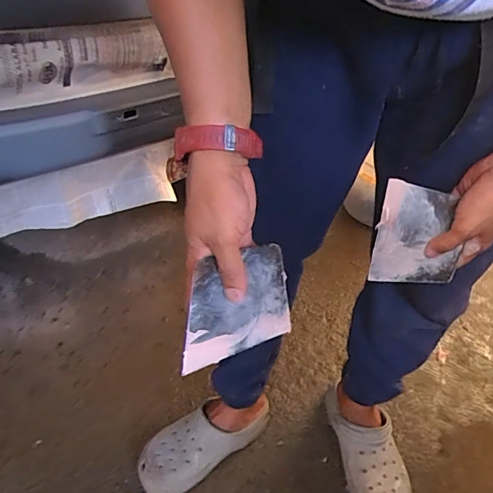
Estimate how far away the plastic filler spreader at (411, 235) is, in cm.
52.5
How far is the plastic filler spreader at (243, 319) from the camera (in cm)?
41.3
